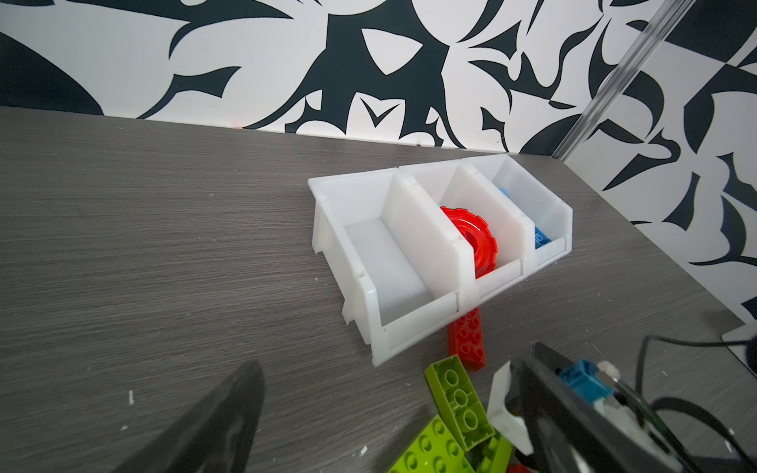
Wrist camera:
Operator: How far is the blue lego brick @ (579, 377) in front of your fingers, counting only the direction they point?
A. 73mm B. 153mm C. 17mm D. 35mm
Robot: C
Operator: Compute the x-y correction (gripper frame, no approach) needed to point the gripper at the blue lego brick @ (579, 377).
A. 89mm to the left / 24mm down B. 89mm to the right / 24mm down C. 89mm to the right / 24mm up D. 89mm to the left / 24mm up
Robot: B
